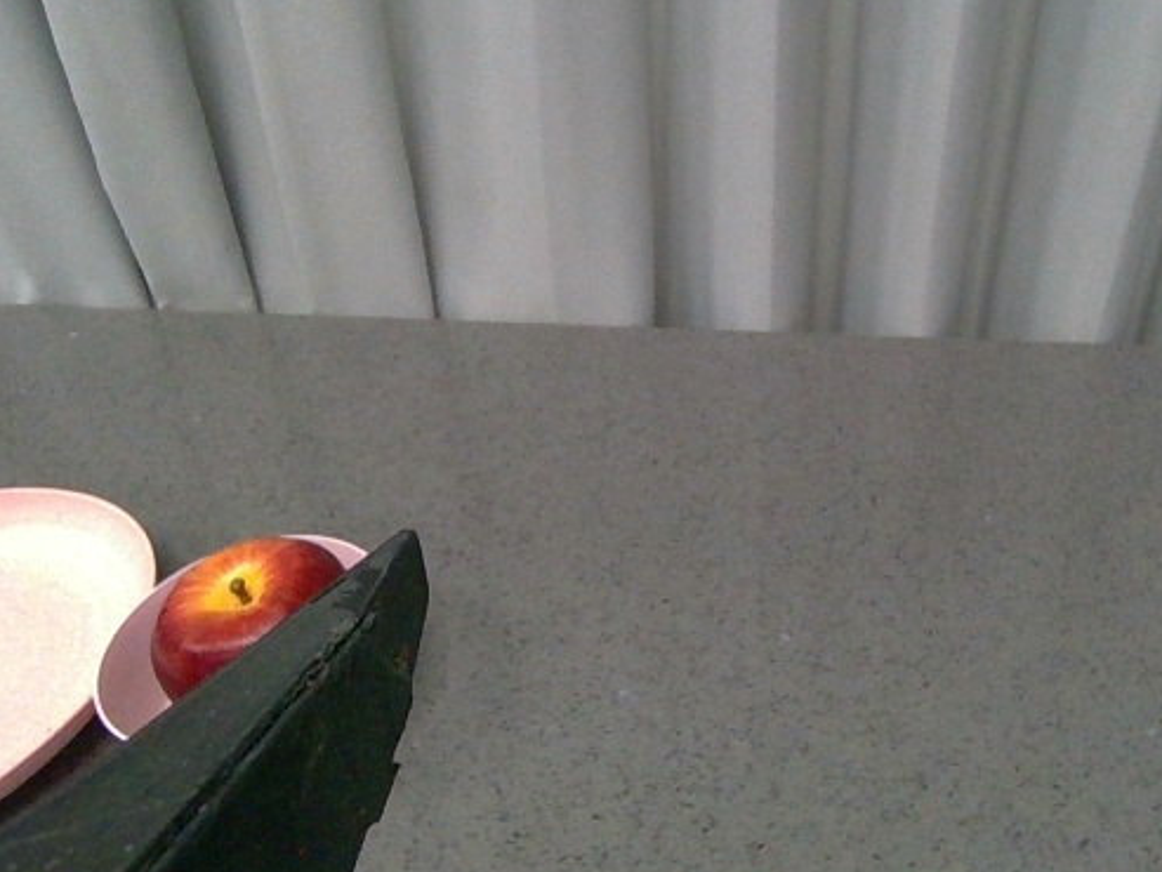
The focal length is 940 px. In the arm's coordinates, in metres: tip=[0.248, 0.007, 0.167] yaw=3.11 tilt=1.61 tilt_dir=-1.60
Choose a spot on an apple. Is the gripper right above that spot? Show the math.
Apple: pixel (232, 611)
Spot straight below the gripper: below the picture
Error right in the picture ≈ -0.210 m
Error up in the picture ≈ 0.205 m
Picture right, in the arm's axes = (cos(yaw), sin(yaw)) = (cos(3.11), sin(3.11)) = (-1.000, 0.032)
Picture up, in the arm's axes = (-sin(yaw), cos(yaw)) = (-0.032, -1.000)
Move = error right · picture right + error up · picture up = -0.210 · (-1.000, 0.032) + 0.205 · (-0.032, -1.000) = (0.203, -0.212) m
New position = tip + move = (0.248, 0.007) + (0.203, -0.212) = (0.451, -0.205) m
Length of the move = √(0.203² + (-0.212)²) = 0.294 m
Lined up (within 0.02 m)? 0.294 ≥ 0.02, so no
